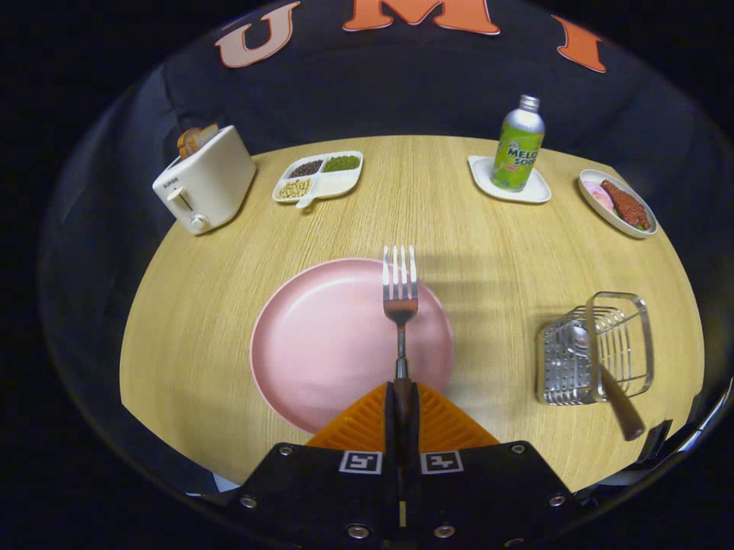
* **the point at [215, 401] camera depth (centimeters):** 23
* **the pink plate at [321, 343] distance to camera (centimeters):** 24
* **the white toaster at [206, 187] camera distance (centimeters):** 31
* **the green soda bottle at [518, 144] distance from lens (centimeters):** 24
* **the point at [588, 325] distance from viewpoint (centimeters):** 12
